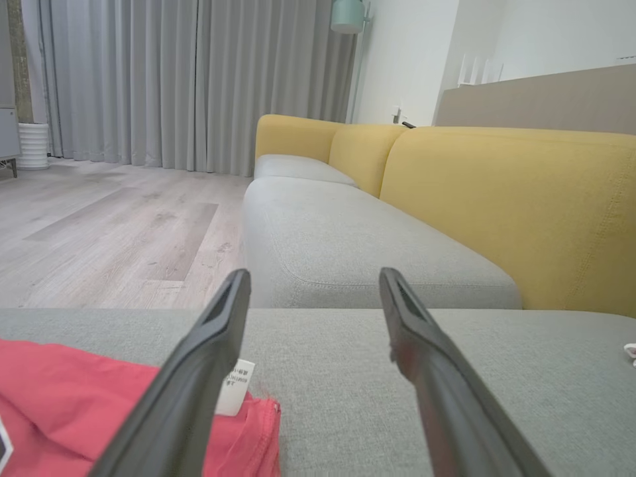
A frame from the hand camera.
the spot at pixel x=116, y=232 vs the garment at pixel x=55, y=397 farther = the spot at pixel x=116, y=232
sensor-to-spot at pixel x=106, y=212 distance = 1.75 m
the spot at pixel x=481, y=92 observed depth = 1.46 m
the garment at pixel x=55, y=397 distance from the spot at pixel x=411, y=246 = 0.68 m
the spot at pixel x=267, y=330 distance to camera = 0.35 m
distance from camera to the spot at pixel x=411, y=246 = 0.74 m
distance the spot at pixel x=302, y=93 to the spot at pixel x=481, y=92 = 2.30 m
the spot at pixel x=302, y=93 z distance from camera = 3.40 m
